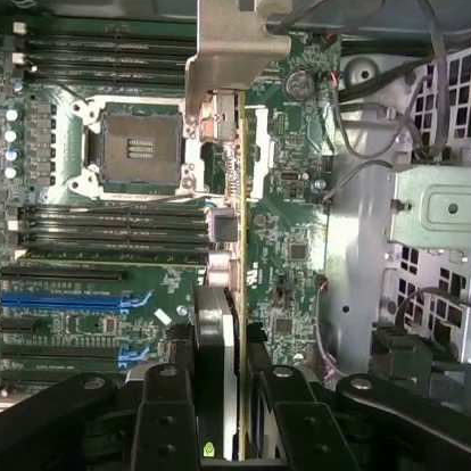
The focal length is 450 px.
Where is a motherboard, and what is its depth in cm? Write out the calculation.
Location: (84, 192)
Opposite edges: (117, 374), (125, 22)
Apparent size = sqrt((125 - 117)**2 + (374 - 22)**2) = 352 px
True size ~ 26.4 cm
Depth = focal length * true size / apparent size = 450 * 26.4 / 352 = 33.8 cm
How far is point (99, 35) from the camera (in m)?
0.319
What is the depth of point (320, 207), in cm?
33.8
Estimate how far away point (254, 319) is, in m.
0.345
